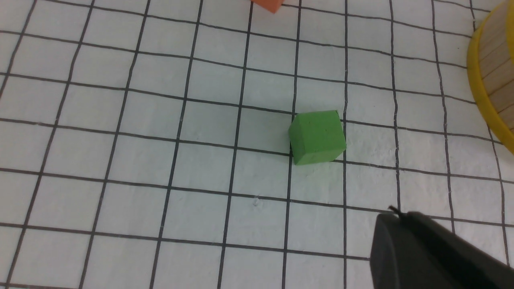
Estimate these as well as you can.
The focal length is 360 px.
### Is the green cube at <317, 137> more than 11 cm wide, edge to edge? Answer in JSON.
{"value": false}

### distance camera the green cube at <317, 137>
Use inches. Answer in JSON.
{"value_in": 11}

